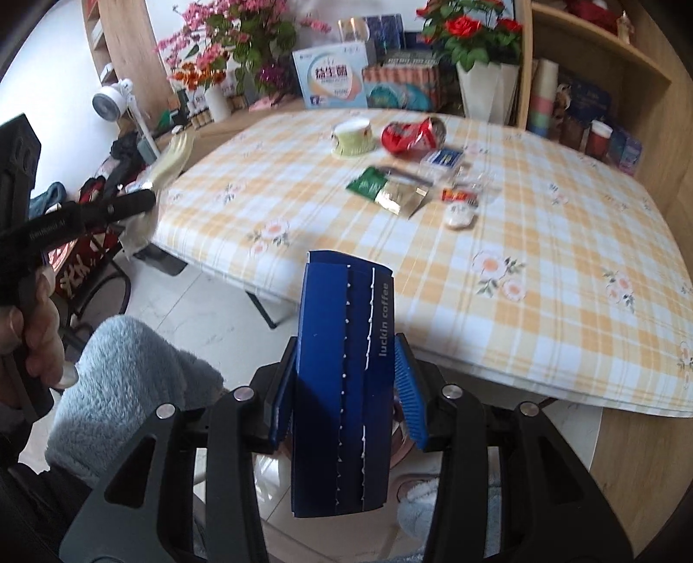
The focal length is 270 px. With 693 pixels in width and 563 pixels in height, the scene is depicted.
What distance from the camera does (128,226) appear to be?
15.3cm

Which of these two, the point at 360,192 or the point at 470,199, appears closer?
the point at 470,199

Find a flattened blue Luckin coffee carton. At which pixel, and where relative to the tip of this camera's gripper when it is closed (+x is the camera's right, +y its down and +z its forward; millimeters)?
(343, 390), offset (-3, 8, -31)

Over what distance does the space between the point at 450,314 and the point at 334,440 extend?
0.17 m

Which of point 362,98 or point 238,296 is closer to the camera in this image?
point 362,98

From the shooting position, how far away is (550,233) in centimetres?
27.1

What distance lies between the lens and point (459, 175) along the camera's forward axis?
13.49 inches

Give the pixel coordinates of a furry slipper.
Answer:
[124, 390]

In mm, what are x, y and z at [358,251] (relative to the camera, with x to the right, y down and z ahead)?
(12, -29, 296)

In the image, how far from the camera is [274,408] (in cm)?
7.2

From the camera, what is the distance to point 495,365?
0.20m

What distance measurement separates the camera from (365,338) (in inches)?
4.29

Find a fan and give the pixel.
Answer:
(108, 104)

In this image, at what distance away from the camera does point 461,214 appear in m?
0.29

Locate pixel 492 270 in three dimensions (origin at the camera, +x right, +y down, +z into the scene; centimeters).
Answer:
(15.3, -0.8, 25.3)

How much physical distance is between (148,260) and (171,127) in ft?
3.18

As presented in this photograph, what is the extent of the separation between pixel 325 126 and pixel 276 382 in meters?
0.64

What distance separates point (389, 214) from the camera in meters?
0.33

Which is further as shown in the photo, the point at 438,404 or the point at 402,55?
the point at 402,55

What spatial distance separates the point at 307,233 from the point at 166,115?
1.82 meters
